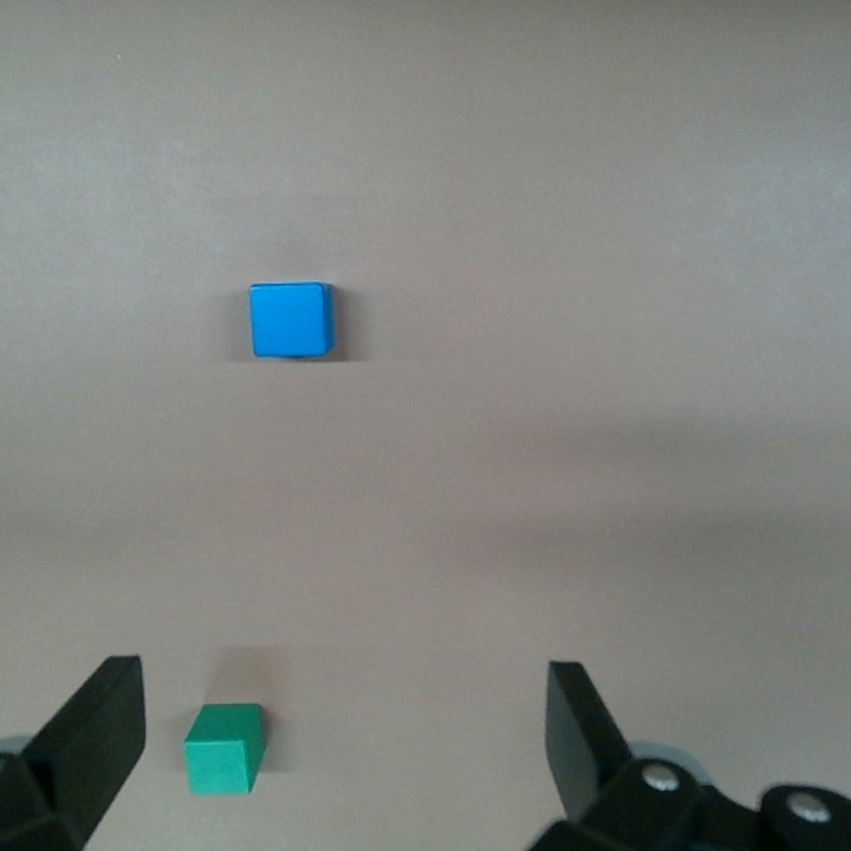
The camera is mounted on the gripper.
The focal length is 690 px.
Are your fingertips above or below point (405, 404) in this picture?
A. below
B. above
A
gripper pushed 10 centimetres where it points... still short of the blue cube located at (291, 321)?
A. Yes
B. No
A
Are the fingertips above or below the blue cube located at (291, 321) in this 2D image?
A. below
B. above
A
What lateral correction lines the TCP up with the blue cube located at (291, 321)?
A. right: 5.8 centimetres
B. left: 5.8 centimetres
B
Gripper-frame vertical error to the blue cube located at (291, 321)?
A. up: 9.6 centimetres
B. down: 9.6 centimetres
A
